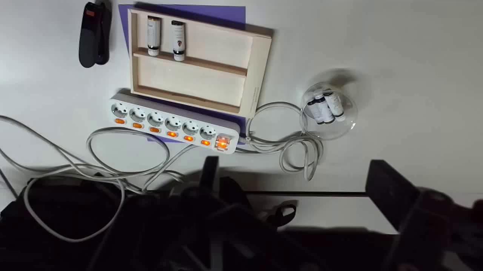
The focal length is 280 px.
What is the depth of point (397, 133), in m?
0.690
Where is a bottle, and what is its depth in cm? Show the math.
Position in the image: (153, 20)
Opposite edges: (153, 55), (154, 17)
Apparent span = √((154 - 153)² + (55 - 17)²) = 38 px
True span ≈ 8.0 cm
Depth = focal length × true span / apparent span = 280 × 8.0 / 38 = 58.9 cm
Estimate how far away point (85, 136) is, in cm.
75.8
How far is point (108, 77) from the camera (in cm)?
66.6
